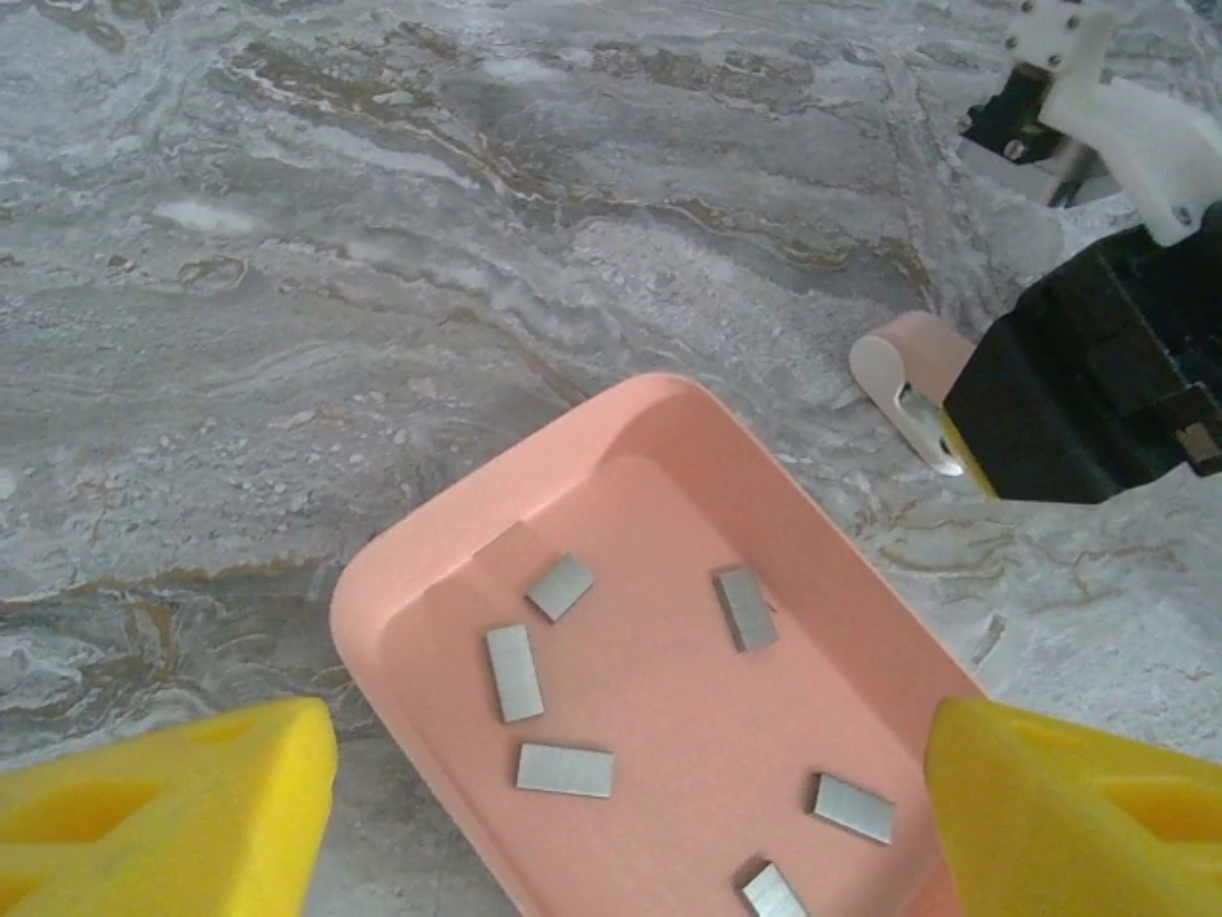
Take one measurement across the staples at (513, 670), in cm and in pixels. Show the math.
Actual span ~ 2.7 cm
Opposite edges: (504, 628), (525, 719)
Apparent span = sqrt((525 - 504)**2 + (719 - 628)**2) = 93 px
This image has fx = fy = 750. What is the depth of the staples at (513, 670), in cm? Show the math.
Depth = focal length * actual span / apparent span = 750 * 2.7 / 93 = 21.8 cm
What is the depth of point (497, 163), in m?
0.314
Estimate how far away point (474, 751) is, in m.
0.212
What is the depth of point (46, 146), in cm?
26.8
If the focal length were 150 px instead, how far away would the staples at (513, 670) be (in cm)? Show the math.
Depth = focal length * actual span / apparent span = 150 * 2.7 / 93 = 4.4 cm
